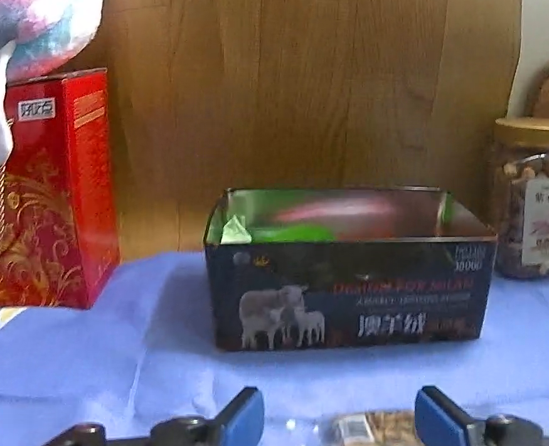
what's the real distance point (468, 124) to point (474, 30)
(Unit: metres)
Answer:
Approximately 0.103m.
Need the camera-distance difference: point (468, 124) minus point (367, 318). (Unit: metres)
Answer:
Just about 0.146m.
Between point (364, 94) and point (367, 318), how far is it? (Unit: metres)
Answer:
I get 0.235m.
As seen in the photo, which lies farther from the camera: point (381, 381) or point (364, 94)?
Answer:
The farther one is point (364, 94).
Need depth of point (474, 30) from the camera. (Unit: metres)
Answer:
I'd say 0.412m.
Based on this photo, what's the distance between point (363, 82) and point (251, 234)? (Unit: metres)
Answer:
Roughly 0.184m.
